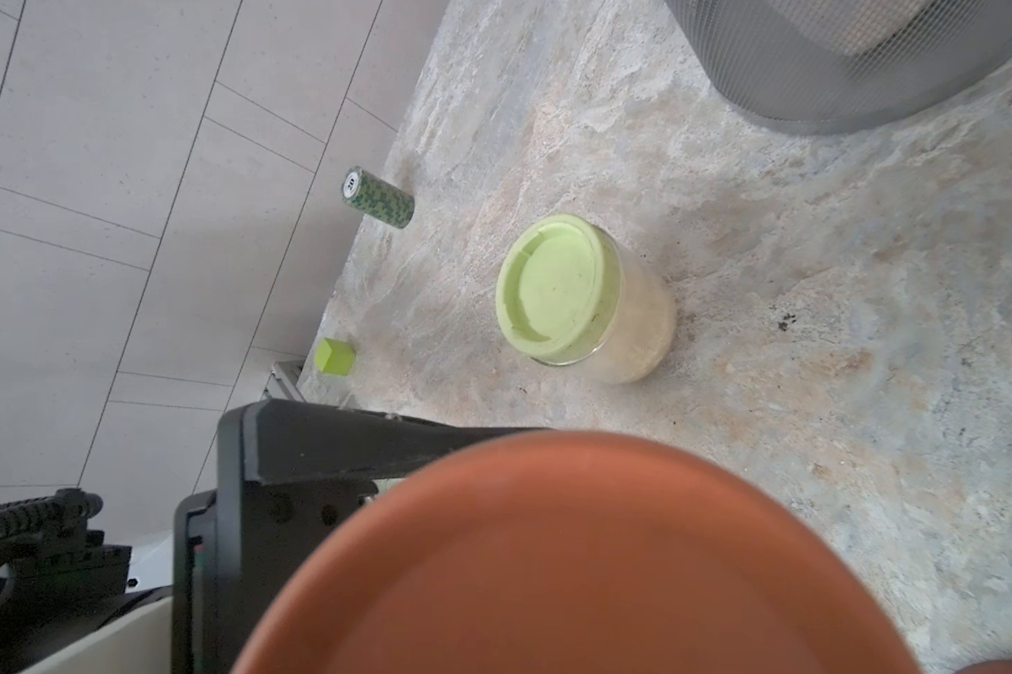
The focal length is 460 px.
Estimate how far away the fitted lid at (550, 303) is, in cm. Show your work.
Physical size ~ 7.8 cm
Opposite edges: (526, 353), (590, 224)
Size in pixels = sqrt((590 - 526)**2 + (353 - 224)**2) = 144 px
Depth = focal length * physical size / size in pixels = 460 * 7.8 / 144 = 24.9 cm
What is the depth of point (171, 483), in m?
0.663
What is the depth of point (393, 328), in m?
0.536
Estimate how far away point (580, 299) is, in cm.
25.8
